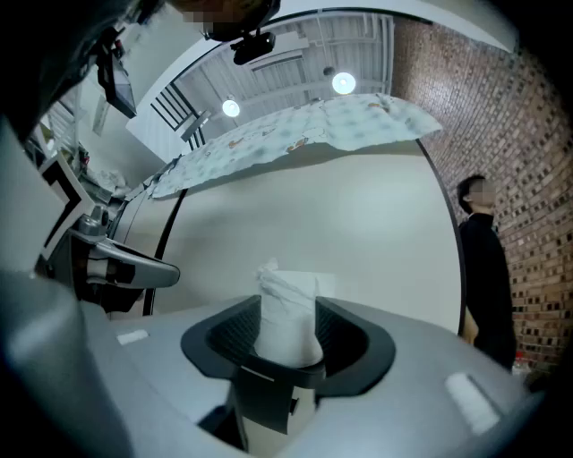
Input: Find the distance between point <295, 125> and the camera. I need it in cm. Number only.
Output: 38.7
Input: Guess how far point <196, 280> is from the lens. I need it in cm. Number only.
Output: 30.2
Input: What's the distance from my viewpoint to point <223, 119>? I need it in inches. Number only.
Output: 117.7
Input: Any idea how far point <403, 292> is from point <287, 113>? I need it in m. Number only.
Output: 0.695
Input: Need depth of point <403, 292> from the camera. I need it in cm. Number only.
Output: 15.0
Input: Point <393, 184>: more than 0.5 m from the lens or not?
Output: no
